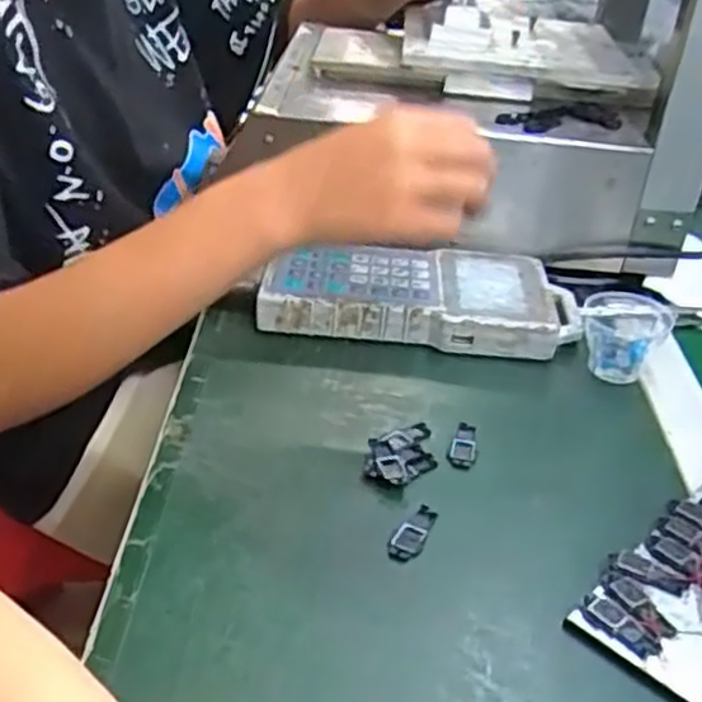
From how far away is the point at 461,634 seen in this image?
0.381 m

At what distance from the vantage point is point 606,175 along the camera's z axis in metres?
0.623

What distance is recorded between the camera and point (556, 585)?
0.408 metres

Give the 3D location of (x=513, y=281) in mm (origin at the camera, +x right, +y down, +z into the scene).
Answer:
(115, -49, 609)

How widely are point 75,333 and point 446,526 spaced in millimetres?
253

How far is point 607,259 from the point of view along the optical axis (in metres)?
0.653

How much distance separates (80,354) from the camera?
0.532 metres

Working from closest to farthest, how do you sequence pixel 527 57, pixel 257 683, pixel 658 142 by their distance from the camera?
pixel 257 683
pixel 658 142
pixel 527 57

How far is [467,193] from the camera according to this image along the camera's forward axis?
1.605ft

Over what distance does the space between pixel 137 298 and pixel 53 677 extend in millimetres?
278

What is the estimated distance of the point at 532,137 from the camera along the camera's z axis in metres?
0.621

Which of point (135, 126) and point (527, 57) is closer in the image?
point (527, 57)

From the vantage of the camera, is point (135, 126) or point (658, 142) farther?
point (135, 126)

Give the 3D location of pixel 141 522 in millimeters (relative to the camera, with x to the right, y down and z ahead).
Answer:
(-105, 86, 429)

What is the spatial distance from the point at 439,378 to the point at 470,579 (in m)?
0.170

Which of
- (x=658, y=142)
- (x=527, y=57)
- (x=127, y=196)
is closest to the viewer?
(x=658, y=142)

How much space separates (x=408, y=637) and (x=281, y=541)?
81 mm

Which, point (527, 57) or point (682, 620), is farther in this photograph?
point (527, 57)

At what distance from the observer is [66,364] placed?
53.4 centimetres

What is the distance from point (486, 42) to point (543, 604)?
0.469 metres

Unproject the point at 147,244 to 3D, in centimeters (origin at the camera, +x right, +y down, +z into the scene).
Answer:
(-11.9, -6.2, 50.9)

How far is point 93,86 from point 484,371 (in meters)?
0.410

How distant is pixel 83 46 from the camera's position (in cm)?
70.8
